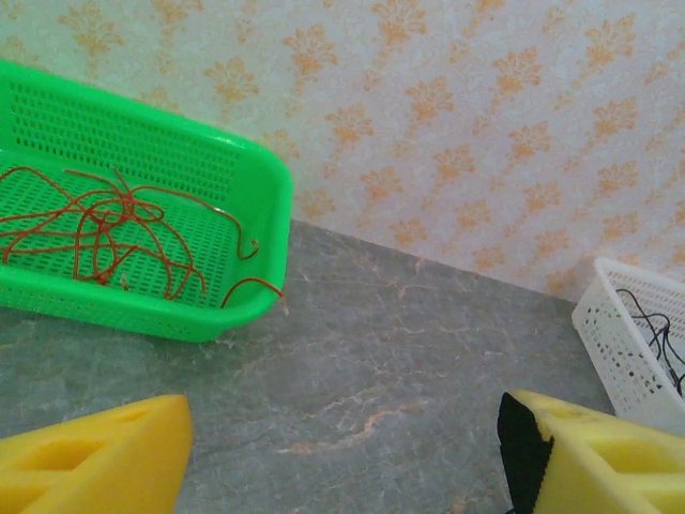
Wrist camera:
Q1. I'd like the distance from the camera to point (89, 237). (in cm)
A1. about 44.2 centimetres

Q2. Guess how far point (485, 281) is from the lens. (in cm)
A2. about 66.9 centimetres

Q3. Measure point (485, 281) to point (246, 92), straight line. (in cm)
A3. about 45.0 centimetres

